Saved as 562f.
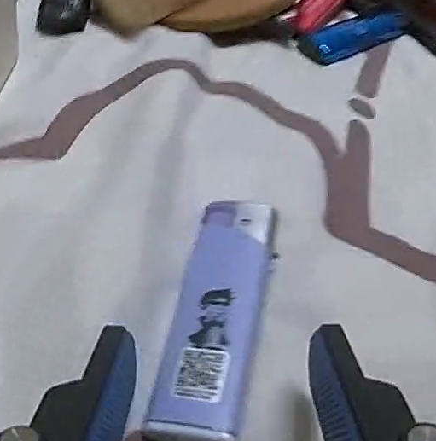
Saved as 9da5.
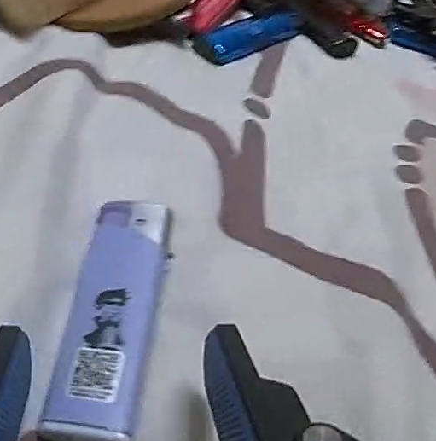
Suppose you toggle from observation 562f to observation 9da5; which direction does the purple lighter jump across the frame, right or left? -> left
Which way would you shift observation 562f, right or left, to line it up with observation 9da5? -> left
